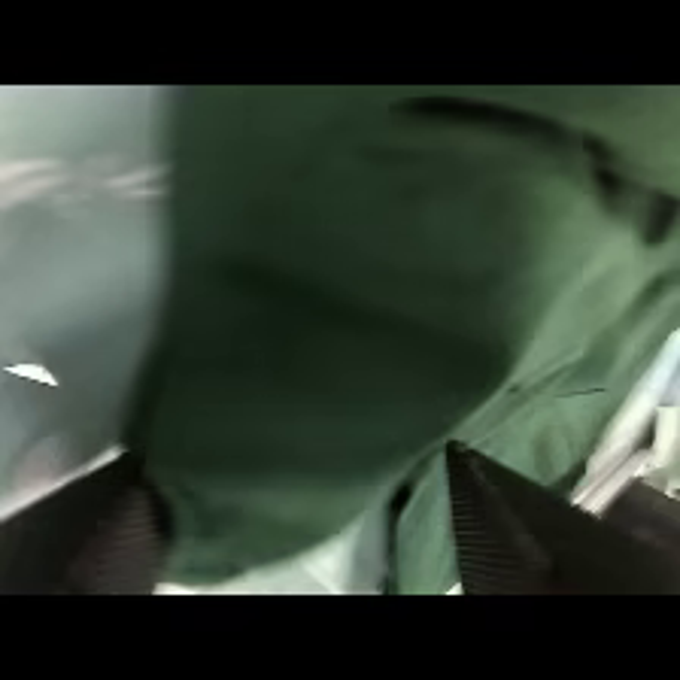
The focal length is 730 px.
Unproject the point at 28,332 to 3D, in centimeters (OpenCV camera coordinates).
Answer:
(-5.1, -0.3, 12.8)

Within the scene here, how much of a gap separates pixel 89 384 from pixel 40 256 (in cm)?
3.0

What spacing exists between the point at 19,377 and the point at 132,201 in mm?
38

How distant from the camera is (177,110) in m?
0.13

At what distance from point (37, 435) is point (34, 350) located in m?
0.02

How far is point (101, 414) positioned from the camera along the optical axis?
0.15 m

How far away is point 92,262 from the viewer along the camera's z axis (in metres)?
0.13

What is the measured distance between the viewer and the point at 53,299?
12.9cm

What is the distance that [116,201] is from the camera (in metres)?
0.13

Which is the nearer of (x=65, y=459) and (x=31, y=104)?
(x=31, y=104)

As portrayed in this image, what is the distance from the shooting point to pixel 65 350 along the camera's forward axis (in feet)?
0.44

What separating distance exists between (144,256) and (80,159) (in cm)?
2.3

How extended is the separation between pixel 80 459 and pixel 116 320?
0.03 meters

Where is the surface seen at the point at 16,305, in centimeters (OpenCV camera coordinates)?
(-5.1, -0.8, 12.4)

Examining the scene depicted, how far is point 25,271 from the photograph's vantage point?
123 mm

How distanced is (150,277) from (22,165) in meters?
0.03

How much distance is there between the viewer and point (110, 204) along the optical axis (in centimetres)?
12.9

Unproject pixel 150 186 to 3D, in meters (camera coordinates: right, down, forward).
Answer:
(-0.030, -0.030, 0.132)

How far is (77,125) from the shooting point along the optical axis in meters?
0.12
